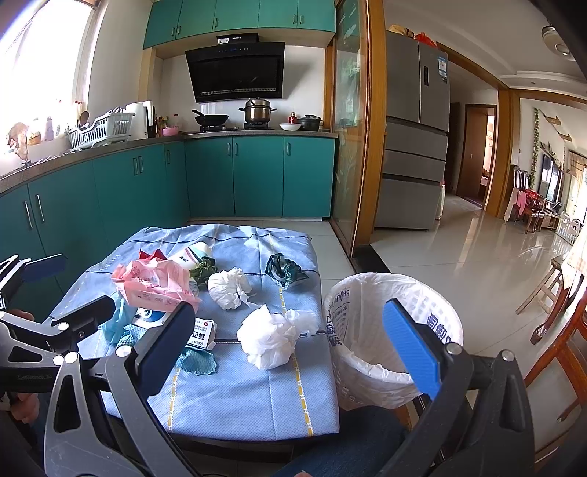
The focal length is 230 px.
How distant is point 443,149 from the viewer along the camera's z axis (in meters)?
1.579

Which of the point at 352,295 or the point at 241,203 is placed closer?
the point at 352,295

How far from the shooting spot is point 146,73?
134.1 centimetres

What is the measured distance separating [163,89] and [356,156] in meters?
2.135

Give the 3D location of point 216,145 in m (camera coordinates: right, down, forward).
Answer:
(-0.607, -0.758, 1.669)

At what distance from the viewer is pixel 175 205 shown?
1565mm

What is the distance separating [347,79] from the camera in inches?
52.62

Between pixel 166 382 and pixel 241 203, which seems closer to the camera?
pixel 166 382

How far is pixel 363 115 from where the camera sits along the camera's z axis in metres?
1.171

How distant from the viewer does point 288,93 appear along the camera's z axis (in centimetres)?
195.4

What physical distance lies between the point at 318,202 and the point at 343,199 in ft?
1.076

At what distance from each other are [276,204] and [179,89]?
1658mm

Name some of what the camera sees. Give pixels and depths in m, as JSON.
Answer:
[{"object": "white-lined bin", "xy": [361, 324], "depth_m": 0.503}, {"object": "crumpled white tissue", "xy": [270, 339], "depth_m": 0.237}, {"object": "dark green wrapper", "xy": [284, 270], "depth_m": 0.405}]

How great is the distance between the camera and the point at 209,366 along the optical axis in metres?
0.247

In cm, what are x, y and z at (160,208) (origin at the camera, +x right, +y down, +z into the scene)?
(-87.5, -19.9, 133.4)

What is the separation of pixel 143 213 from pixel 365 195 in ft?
4.538

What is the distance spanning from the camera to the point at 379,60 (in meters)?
0.996

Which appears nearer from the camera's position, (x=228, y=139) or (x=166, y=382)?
(x=166, y=382)
